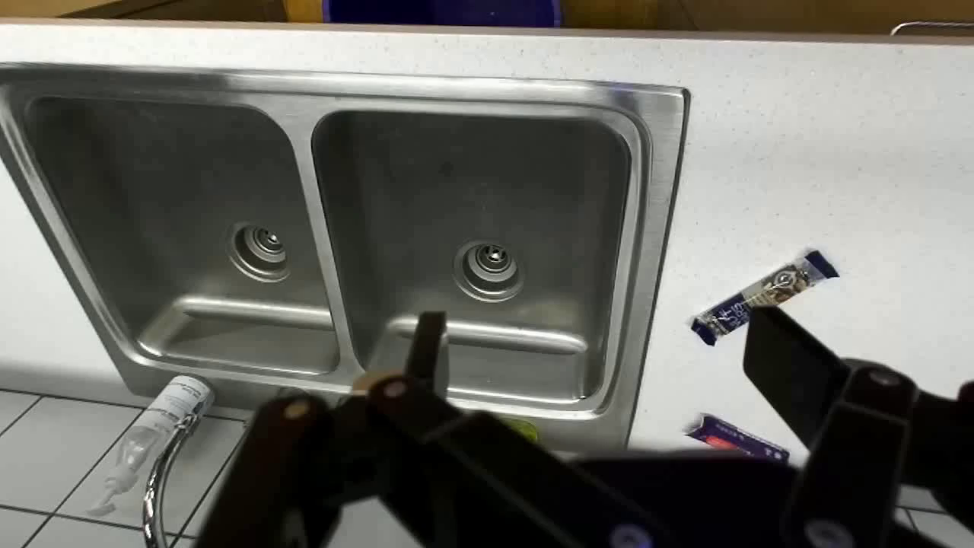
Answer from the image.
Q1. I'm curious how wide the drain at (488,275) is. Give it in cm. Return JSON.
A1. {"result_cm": 10.5}

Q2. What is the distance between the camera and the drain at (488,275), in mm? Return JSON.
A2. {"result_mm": 866}

